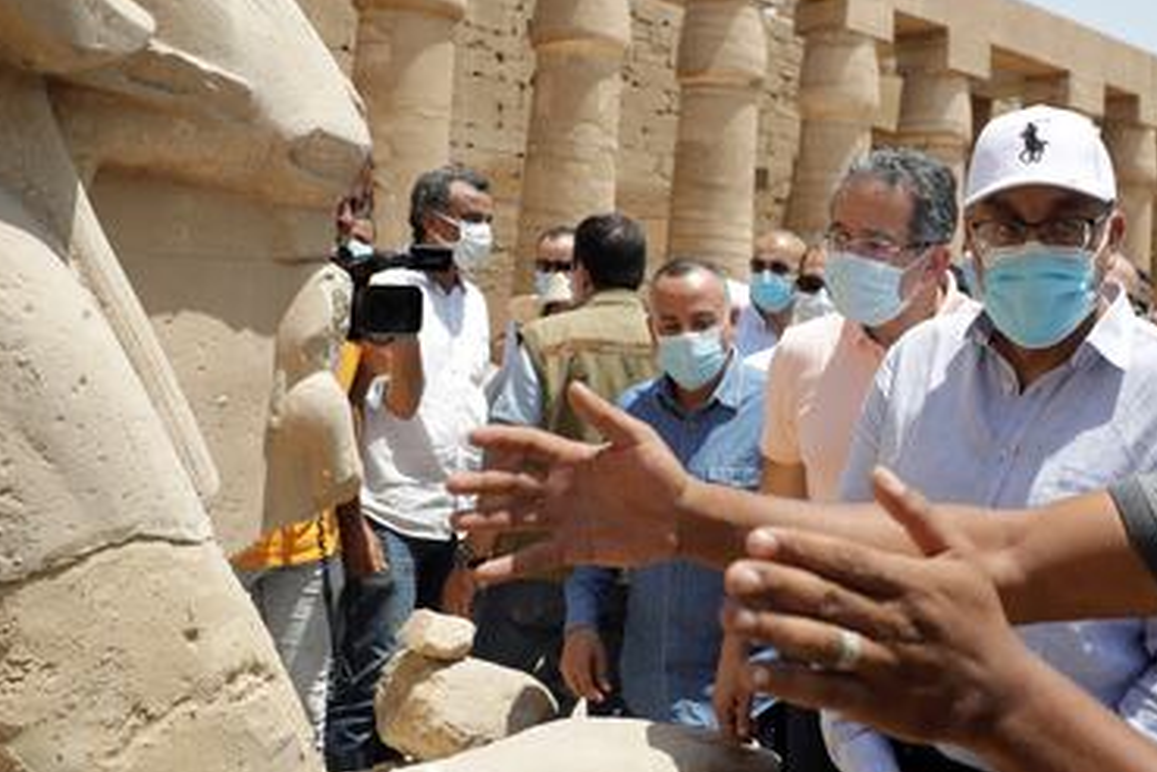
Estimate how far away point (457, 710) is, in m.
3.176
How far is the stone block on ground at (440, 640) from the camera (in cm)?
321.1
